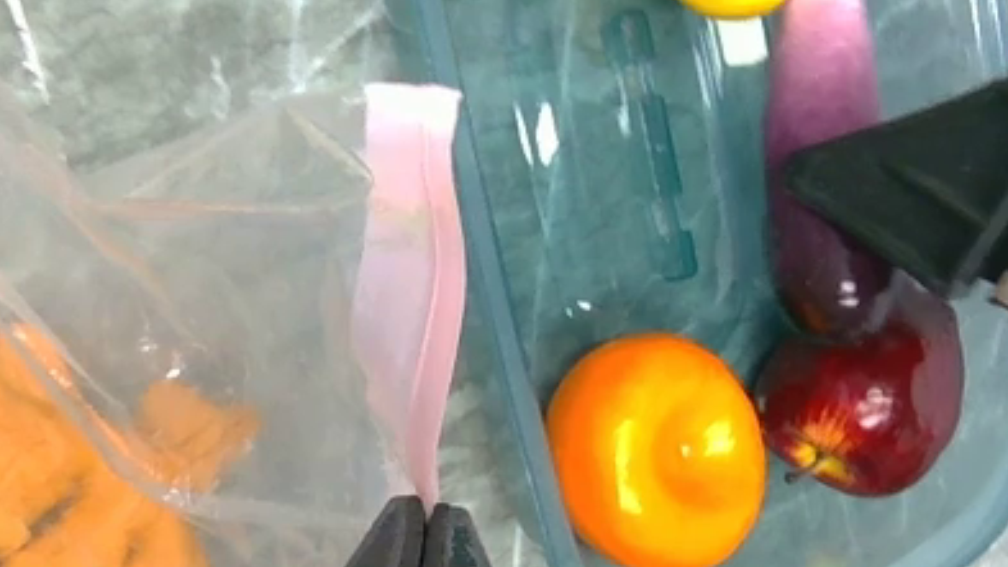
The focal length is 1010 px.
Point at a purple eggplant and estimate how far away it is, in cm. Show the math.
Pixel: (832, 286)
Edges: (766, 107), (879, 98)
Span in pixels = √((879 - 766)² + (107 - 98)²) = 113 px
Real span ≈ 3.9 cm
Depth = focal length × real span / span in pixels = 1010 × 3.9 / 113 = 34.9 cm
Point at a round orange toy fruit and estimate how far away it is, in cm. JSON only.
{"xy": [650, 419], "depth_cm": 33.5}
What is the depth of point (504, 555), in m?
0.375
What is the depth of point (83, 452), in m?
0.263
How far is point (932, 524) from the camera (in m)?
0.490
